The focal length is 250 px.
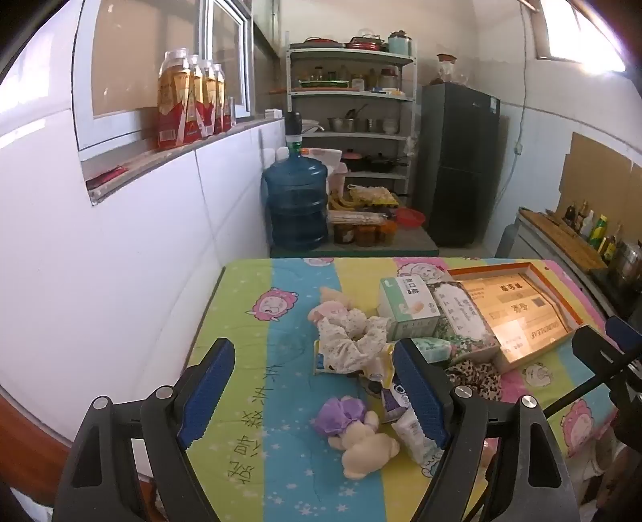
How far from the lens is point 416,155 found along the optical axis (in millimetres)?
2074

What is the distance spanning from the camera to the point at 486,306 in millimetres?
391

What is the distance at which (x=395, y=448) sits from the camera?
0.20m

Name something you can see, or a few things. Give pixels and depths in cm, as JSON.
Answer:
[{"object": "crumpled pale cloth", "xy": [353, 341], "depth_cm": 28.2}, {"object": "fuzzy cream bear", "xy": [363, 448], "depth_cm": 20.7}]

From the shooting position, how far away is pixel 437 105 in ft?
4.87

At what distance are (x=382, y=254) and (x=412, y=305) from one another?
0.83 meters

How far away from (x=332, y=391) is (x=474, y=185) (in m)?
2.24

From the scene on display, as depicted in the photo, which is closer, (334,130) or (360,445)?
(360,445)

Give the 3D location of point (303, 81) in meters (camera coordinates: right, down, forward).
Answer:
(-0.105, -1.508, 1.499)

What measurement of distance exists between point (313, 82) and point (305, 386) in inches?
79.14

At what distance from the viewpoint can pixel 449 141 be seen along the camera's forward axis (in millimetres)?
1561

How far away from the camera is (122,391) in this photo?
186 mm

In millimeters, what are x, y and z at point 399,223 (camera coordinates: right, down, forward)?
(463, -289, 1318)

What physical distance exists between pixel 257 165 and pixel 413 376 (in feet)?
3.10

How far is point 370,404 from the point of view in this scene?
0.28 m

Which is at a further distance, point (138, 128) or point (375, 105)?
point (375, 105)

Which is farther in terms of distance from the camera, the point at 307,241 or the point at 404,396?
the point at 307,241

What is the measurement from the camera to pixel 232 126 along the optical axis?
604 mm
